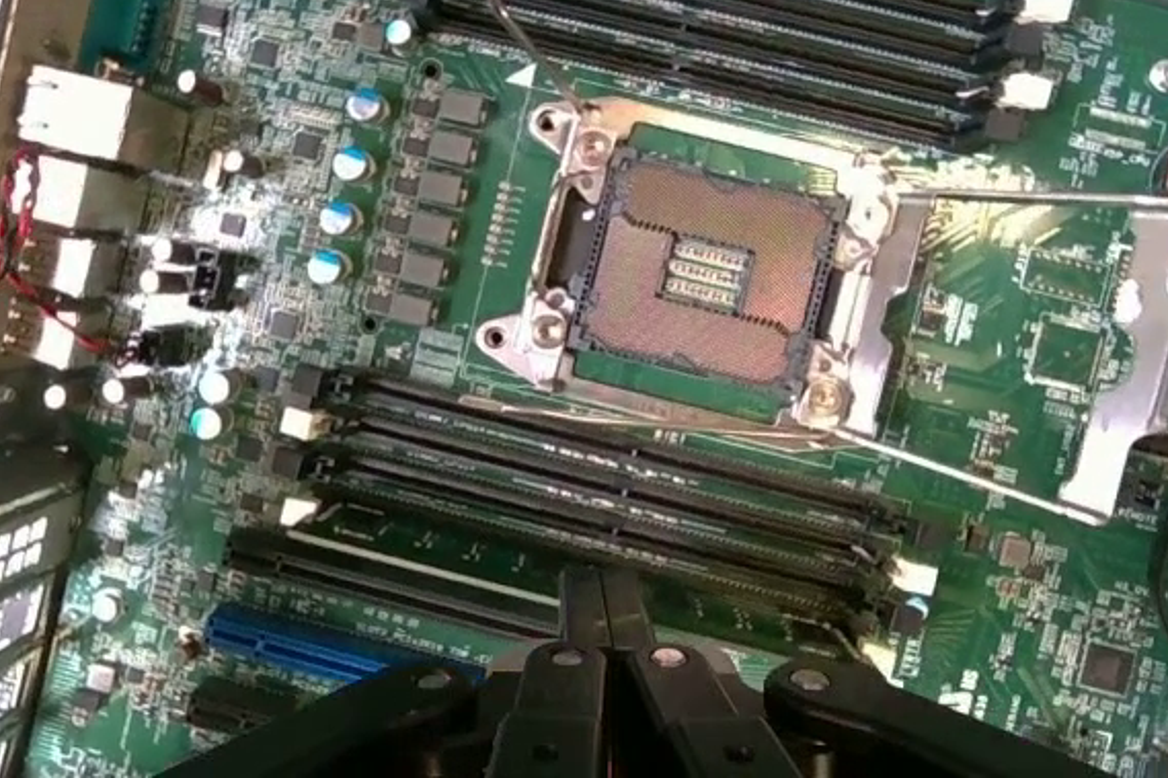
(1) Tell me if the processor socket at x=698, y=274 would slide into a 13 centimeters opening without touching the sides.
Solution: Yes.
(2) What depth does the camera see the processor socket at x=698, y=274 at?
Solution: Roughly 20 centimeters.
